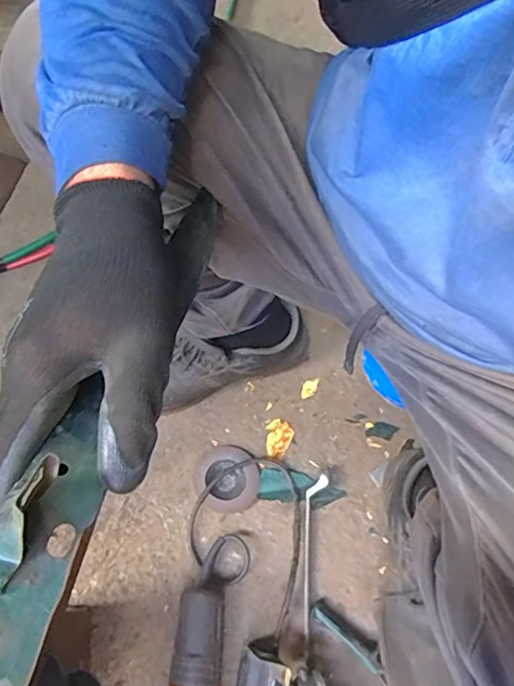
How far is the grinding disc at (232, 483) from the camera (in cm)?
72.6
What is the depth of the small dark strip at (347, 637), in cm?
63.5
